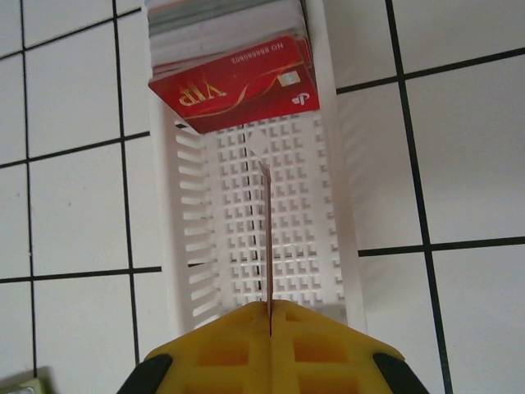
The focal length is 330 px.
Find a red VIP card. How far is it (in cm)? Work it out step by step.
Pixel: (263, 81)
Endpoints: (165, 101), (310, 70)
Apparent size = √((310 − 165)² + (101 − 70)²) = 148 px
True size ≈ 8.5 cm
Distance = focal length × true size ÷ apparent size = 330 × 8.5 ÷ 148 = 19.0 cm
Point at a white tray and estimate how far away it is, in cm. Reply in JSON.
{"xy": [208, 176], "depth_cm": 22.1}
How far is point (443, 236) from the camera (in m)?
0.178
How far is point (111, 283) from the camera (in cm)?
24.2
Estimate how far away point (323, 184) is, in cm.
19.7
